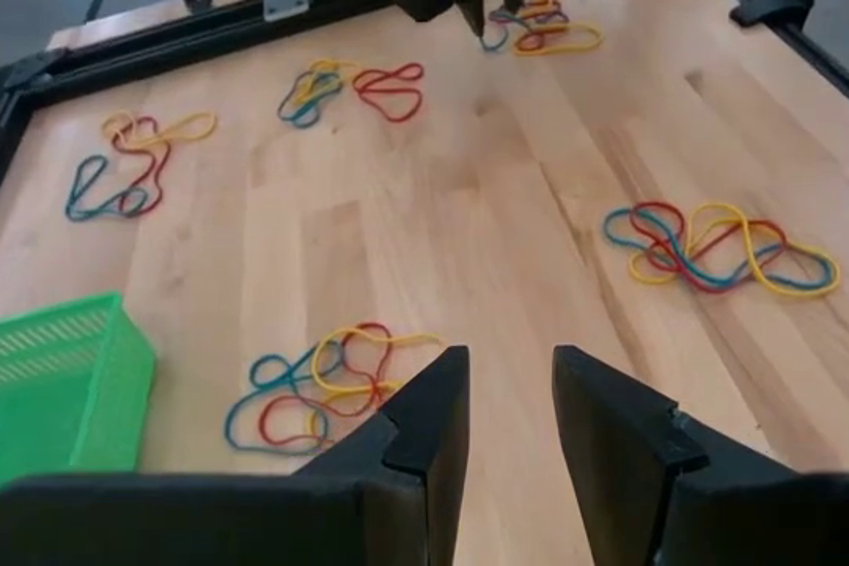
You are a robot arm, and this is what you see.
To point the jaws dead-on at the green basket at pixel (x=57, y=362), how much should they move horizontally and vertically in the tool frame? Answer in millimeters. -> Go 287mm to the left and 107mm down.
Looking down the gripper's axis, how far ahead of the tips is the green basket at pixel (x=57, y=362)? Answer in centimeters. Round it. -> Roughly 20cm.
